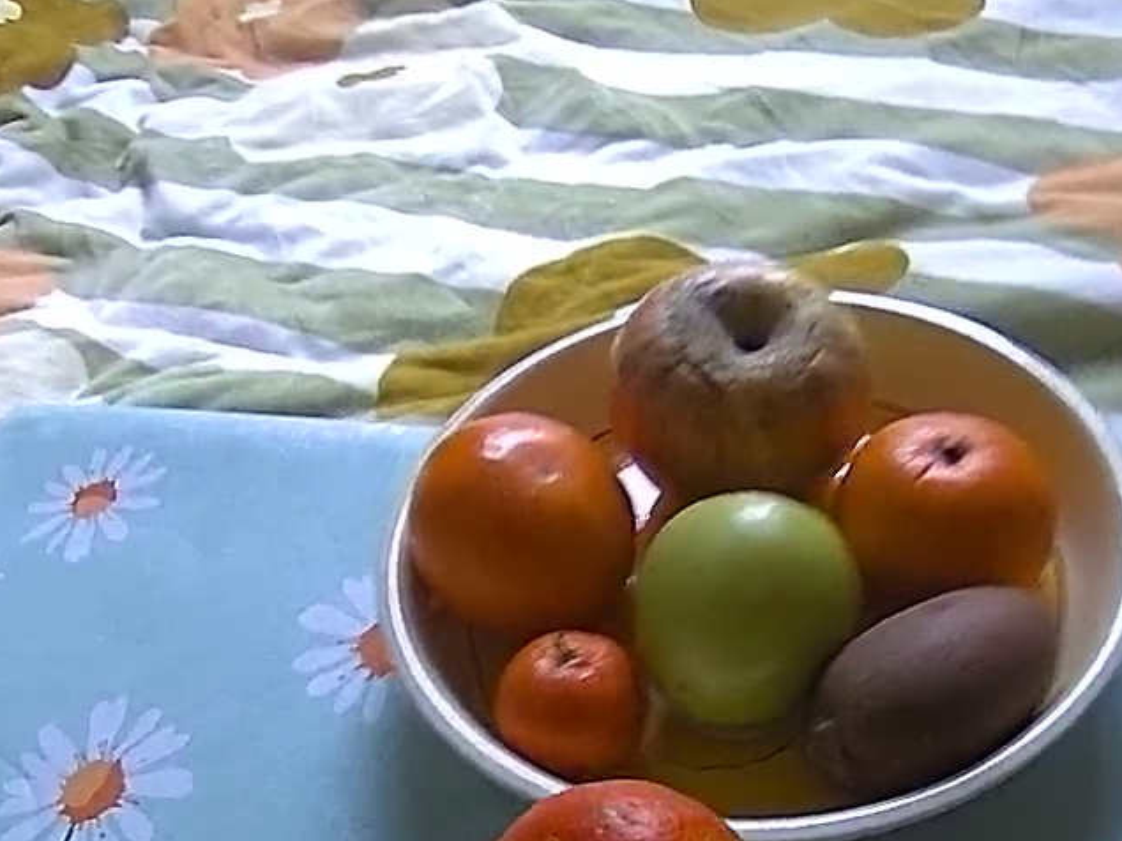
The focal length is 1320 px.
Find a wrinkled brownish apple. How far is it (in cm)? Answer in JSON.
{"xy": [741, 378], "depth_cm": 33.0}
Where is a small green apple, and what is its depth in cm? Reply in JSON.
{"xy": [746, 605], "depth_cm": 29.6}
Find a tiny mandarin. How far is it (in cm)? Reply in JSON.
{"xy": [569, 700], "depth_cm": 30.3}
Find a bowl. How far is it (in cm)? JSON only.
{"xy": [1099, 560], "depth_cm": 32.0}
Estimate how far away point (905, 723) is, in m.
0.276
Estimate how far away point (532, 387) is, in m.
0.390
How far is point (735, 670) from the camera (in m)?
0.297
